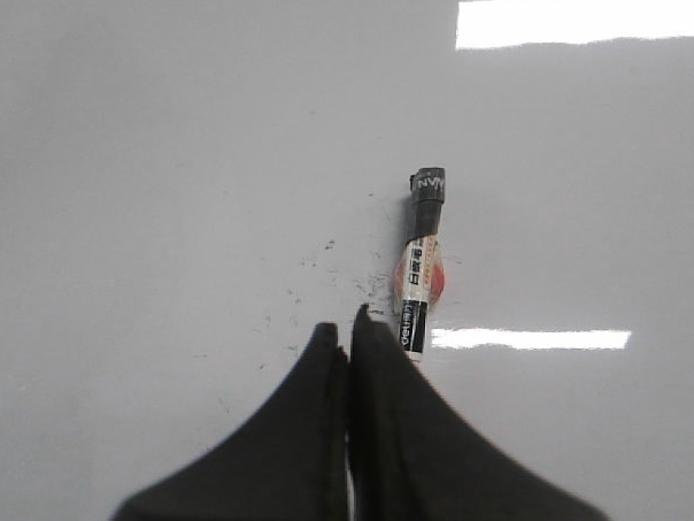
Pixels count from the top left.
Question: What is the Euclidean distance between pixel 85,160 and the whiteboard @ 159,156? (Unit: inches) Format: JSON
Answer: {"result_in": 2.0}

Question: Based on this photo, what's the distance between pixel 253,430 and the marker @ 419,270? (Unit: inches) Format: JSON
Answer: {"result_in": 9.6}

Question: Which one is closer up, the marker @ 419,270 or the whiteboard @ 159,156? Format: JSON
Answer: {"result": "marker"}

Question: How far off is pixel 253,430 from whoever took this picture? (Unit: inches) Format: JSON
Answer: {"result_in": 3.1}

